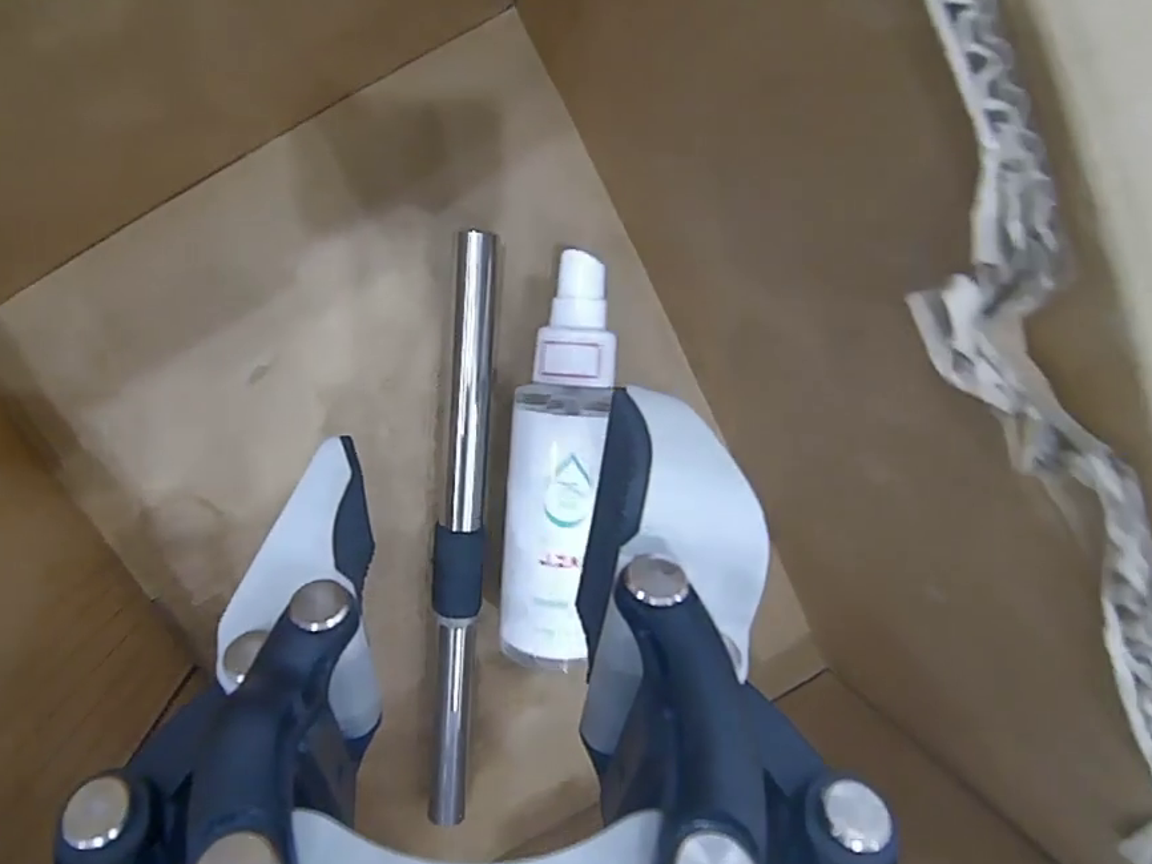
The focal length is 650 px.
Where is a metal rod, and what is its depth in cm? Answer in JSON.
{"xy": [470, 350], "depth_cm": 21.9}
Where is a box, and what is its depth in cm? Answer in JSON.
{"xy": [805, 175], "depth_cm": 12.5}
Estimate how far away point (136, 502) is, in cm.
22.9
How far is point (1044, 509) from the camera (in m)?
0.111
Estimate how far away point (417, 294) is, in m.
0.230
